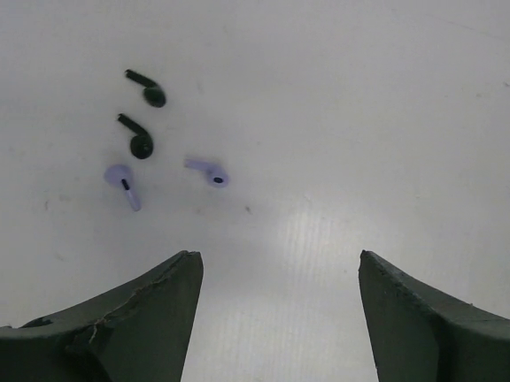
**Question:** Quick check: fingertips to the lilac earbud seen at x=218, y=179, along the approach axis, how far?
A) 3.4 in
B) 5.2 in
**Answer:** A

